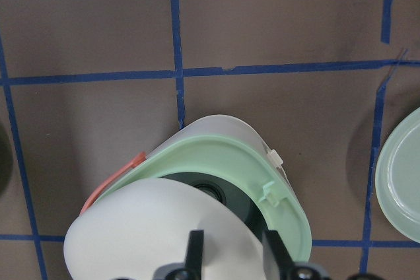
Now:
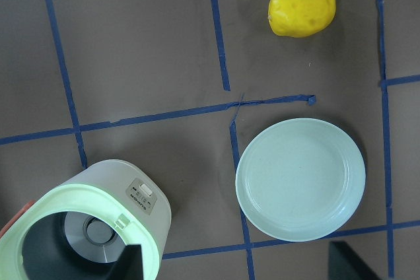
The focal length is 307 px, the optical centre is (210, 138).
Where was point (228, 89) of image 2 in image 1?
[387, 41]
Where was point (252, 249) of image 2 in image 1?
[370, 248]
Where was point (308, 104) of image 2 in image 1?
out of view
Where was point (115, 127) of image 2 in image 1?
[227, 76]
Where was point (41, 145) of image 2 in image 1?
[132, 88]
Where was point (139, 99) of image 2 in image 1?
[266, 42]
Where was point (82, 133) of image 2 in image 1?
[184, 78]
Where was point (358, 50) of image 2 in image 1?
out of view
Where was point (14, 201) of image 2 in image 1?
[90, 153]
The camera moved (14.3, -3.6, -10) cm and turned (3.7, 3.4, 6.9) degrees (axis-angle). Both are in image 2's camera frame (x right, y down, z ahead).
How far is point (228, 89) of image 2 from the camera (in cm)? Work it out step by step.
Same point in image 1: (387, 41)
Lens distortion: small
With the camera's turn undone = (387, 41) rotated by (-3.7, -3.4, -6.9) degrees = (349, 47)
Parallax in x = 349 − 228 = 121 px
Pixels from centre = 349 − 210 = 139 px
Depth = (focal length × move right − pixels from centre × move ahead) / parallax = (307 × 14.3 − 139 × (-10)) / 121 = (4390.1 − (-1390)) / 121 = 5780.1 / 121 = 47.8 cm
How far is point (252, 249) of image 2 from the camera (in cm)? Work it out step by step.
Same point in image 1: (370, 248)
Lens distortion: small
With the camera's turn undone = (370, 248) rotated by (-3.7, -3.4, -6.9) degrees = (364, 248)
Parallax in x = 364 − 252 = 112 px
Pixels from centre = 364 − 210 = 154 px
Depth = (focal length × move right − pixels from centre × move ahead) / parallax = (307 × 14.3 − 154 × (-10)) / 112 = (4390.1 − (-1540)) / 112 = 5930.1 / 112 = 52.9 cm
